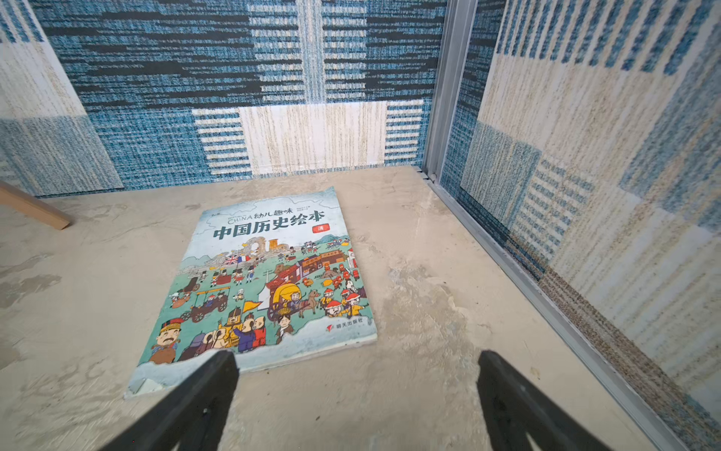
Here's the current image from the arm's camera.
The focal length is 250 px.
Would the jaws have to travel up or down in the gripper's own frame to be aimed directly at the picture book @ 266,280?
down
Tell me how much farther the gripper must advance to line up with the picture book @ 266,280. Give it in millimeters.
about 150 mm
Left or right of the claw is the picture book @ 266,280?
left
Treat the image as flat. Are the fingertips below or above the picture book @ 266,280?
below
